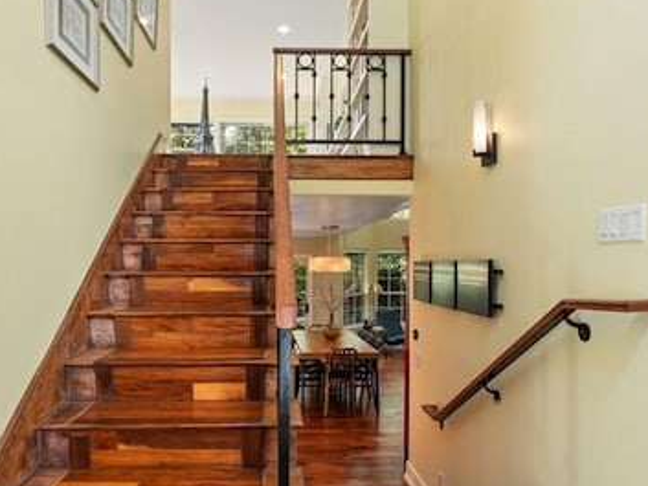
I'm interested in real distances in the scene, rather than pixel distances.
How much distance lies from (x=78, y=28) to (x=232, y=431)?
200 cm

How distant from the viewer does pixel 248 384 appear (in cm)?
245

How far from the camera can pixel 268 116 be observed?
11.0 metres

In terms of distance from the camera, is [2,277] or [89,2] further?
[89,2]

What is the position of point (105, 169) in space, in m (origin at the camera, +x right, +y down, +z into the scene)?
(-1.27, -0.42, 3.18)

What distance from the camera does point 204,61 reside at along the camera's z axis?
29.3 ft

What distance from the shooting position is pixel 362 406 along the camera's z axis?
6541mm

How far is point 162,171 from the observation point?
4.20 m

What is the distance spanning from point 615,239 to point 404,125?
2.75m

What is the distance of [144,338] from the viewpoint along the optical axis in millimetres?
2711

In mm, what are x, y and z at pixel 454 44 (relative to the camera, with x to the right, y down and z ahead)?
(737, -1130, 3359)

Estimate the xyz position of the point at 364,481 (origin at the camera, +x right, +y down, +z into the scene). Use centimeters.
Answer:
(31, 186, 427)

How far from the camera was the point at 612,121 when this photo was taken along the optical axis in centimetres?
186

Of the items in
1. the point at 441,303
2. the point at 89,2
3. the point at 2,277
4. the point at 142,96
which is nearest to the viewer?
the point at 2,277

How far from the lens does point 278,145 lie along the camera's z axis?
9.30 ft

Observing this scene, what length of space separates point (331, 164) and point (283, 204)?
2.09m

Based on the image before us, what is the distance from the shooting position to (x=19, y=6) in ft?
6.70

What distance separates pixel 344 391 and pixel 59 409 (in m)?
4.88

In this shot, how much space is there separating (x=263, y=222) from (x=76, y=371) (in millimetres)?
1612

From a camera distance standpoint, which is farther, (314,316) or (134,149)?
(314,316)

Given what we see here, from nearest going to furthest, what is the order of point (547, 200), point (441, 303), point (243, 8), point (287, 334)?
point (287, 334)
point (547, 200)
point (441, 303)
point (243, 8)

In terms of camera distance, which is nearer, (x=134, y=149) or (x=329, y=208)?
(x=134, y=149)

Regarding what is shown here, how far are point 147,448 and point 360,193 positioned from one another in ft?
8.77
